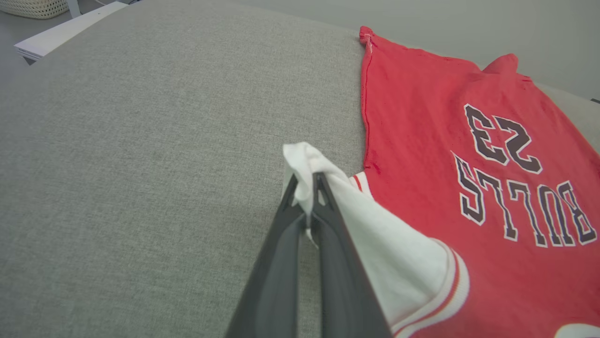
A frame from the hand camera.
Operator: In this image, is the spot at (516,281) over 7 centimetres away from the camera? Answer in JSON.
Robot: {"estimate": true}
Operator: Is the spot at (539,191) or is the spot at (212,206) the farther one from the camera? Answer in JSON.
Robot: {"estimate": "spot at (539,191)"}
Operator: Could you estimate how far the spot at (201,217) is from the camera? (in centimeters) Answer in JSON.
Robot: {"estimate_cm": 16.0}
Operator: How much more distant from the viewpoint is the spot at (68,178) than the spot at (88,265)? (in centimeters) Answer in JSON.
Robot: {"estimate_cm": 2.4}
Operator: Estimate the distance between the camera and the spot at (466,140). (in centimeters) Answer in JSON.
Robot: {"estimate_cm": 23.7}
